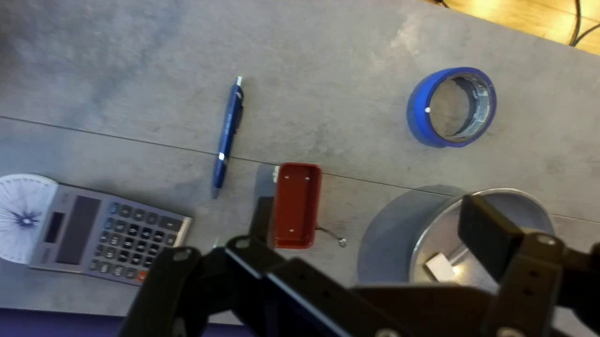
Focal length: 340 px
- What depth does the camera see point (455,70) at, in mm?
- 400mm
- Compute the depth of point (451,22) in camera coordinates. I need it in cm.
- 41.3cm
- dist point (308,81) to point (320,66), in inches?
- 0.9in
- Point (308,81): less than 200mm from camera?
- No
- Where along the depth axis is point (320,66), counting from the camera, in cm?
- 39.7cm
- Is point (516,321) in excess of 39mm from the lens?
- Yes
